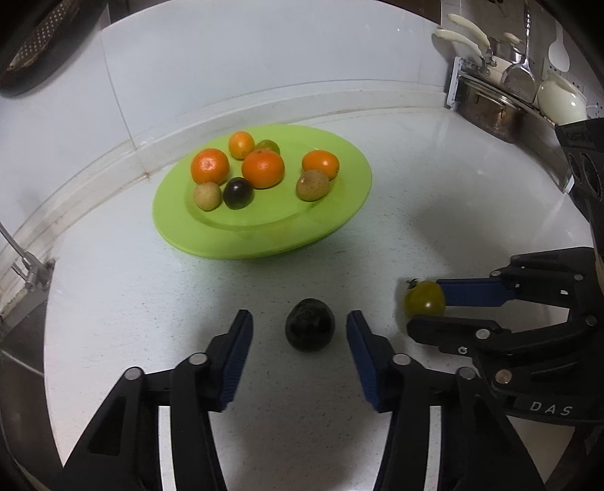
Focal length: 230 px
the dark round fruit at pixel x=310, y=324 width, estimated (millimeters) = 27
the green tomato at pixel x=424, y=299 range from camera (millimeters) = 116
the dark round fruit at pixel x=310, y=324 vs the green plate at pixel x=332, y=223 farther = green plate
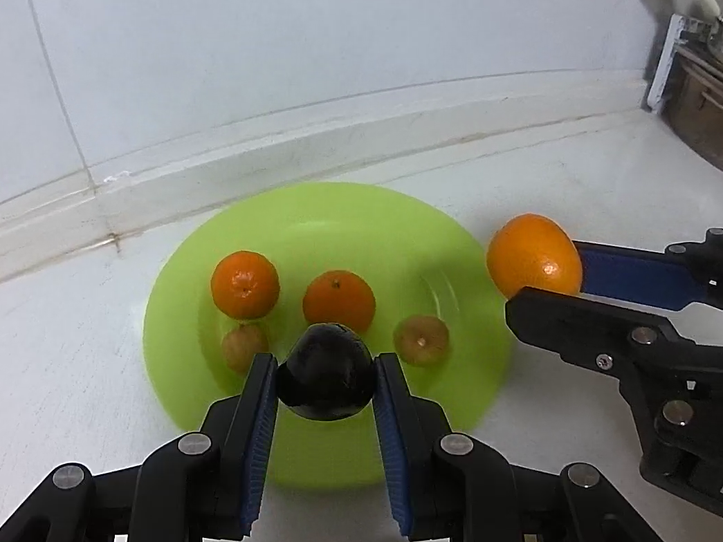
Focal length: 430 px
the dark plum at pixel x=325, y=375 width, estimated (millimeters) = 24
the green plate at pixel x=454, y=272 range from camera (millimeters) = 261
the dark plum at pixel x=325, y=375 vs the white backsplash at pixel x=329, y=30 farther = white backsplash
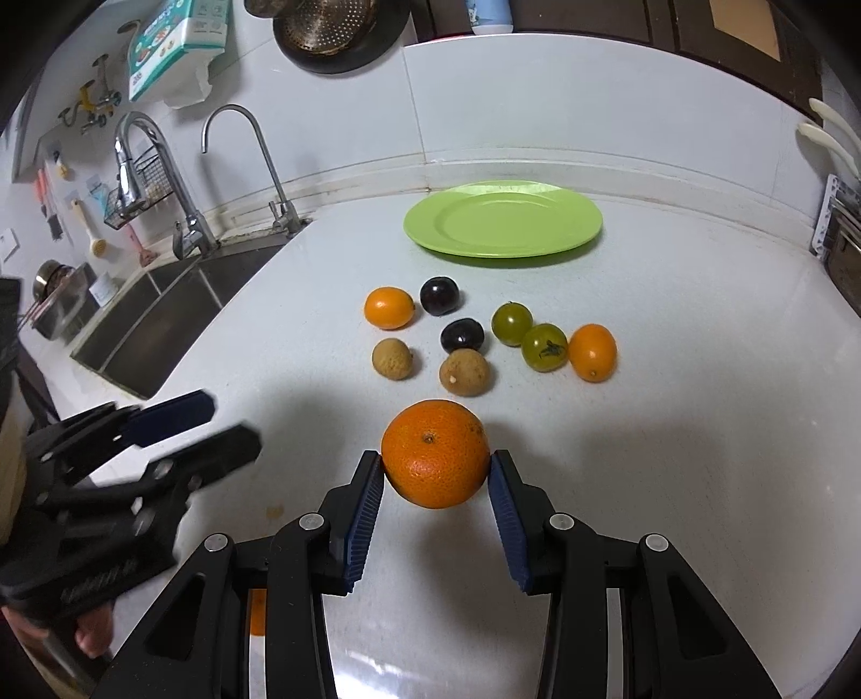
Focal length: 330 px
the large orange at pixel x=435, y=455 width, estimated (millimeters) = 37
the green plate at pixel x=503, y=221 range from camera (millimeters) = 339
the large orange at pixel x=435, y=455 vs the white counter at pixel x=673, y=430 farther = white counter
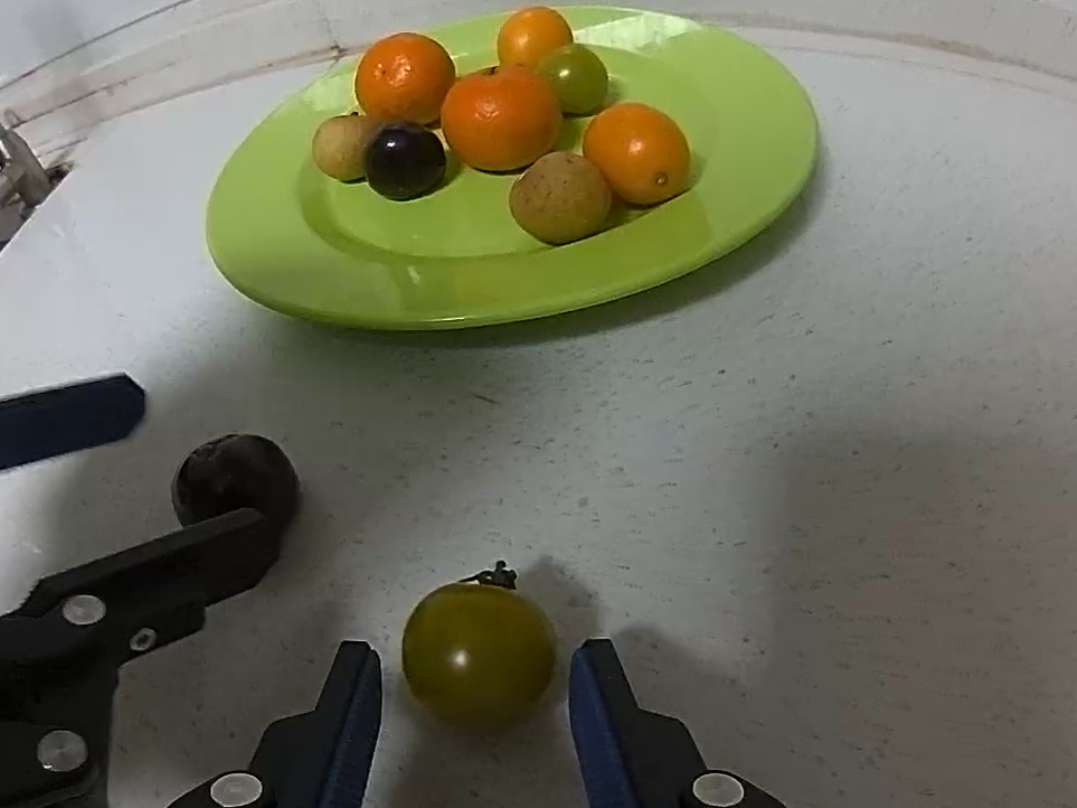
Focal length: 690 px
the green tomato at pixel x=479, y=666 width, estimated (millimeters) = 27
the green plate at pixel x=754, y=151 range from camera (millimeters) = 183
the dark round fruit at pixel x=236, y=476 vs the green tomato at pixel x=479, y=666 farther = dark round fruit
